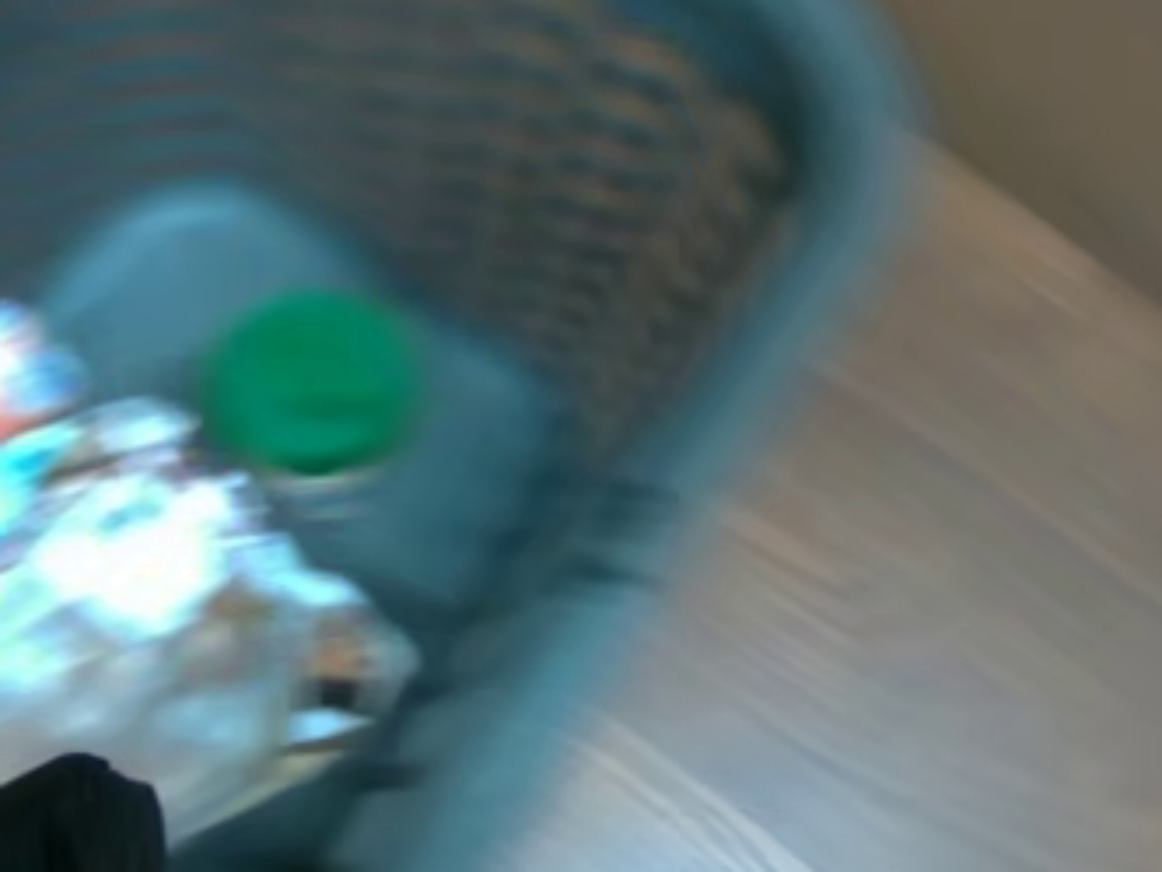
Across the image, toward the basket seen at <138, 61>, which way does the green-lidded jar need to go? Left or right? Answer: Left
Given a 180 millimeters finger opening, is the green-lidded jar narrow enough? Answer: Yes
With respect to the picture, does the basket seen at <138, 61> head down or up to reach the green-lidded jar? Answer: Down
